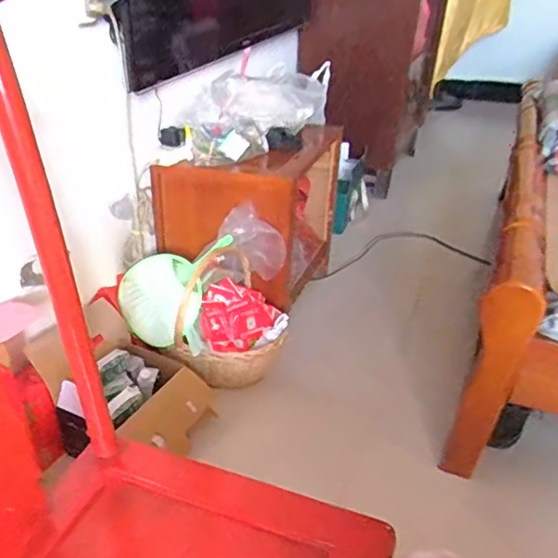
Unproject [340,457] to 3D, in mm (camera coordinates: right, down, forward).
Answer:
(141, 425, 1326)

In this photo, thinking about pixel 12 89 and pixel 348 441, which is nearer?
pixel 12 89

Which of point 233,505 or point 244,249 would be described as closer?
point 233,505

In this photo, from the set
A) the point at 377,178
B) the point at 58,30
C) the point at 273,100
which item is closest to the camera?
the point at 58,30

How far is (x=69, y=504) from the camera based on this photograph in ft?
2.129

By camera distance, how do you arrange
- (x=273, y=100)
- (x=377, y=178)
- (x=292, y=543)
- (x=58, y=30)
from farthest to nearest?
(x=377, y=178) → (x=273, y=100) → (x=58, y=30) → (x=292, y=543)

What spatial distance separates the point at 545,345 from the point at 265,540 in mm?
691

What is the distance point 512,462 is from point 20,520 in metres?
1.062

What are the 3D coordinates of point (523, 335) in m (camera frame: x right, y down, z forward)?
(0.431, 0.108, 1.088)

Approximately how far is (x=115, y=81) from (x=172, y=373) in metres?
0.714

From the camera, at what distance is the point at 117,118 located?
1.390 m

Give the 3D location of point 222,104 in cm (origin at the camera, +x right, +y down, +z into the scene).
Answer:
(-17.0, -48.8, 166.5)

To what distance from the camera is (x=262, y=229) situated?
4.918 feet

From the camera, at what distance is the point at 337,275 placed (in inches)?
82.35

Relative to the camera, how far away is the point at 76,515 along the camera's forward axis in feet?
2.098

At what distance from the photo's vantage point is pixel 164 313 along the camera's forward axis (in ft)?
4.861

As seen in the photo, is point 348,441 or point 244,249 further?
point 244,249

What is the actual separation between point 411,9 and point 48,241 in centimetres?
222.3

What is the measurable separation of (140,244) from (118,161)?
0.790 ft

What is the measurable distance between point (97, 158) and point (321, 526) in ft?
3.614

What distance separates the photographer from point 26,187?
0.551 m

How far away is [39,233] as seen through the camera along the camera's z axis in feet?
1.879

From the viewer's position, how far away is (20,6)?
1.179 metres
